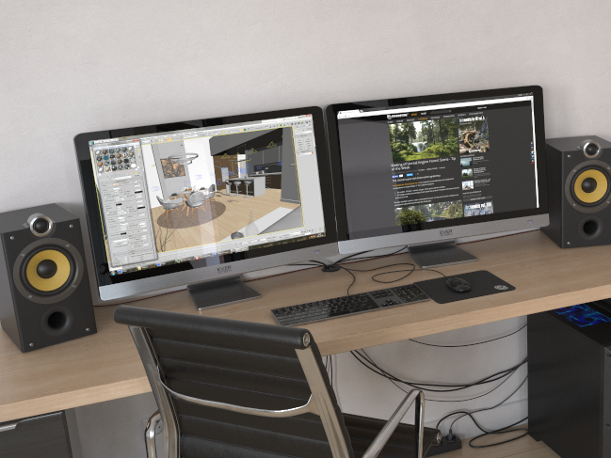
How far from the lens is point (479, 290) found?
2390mm

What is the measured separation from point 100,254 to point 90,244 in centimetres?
4

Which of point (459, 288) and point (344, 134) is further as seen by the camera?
point (344, 134)

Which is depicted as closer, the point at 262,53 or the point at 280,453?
the point at 280,453

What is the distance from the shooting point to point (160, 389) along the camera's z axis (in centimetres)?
192

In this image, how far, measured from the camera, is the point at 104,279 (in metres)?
2.34

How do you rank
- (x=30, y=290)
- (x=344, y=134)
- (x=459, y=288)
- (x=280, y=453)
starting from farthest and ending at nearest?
(x=344, y=134)
(x=459, y=288)
(x=30, y=290)
(x=280, y=453)

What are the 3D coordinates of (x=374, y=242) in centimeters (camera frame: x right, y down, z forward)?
(22, 4, 260)

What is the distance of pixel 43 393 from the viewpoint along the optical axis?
198 cm

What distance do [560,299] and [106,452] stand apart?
148 centimetres

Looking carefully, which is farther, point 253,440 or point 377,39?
point 377,39

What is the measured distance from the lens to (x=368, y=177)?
2568 mm

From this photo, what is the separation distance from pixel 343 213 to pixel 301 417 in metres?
0.92

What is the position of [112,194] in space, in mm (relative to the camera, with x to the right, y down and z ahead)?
(-525, -95, 2324)

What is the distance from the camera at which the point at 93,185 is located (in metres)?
2.30

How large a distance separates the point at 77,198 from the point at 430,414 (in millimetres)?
1440

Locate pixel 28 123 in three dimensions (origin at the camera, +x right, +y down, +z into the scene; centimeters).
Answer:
(-77, -29, 238)

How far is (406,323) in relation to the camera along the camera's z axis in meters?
2.20

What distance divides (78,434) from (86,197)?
2.48 ft

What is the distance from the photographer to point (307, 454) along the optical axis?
182 centimetres

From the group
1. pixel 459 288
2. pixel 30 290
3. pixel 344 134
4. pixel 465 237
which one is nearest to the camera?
pixel 30 290

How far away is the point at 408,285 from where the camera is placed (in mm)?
2441

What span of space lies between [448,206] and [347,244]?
1.14 ft
